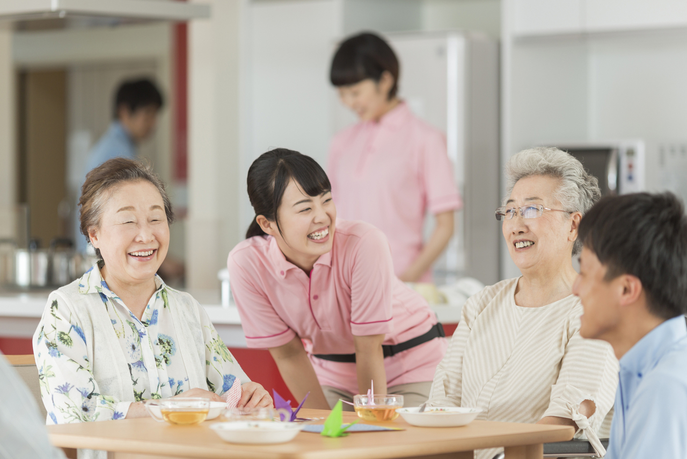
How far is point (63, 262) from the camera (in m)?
6.462
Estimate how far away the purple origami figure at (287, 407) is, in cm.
379.4
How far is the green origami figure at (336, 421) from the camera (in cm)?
356.6
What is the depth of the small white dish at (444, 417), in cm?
365.6
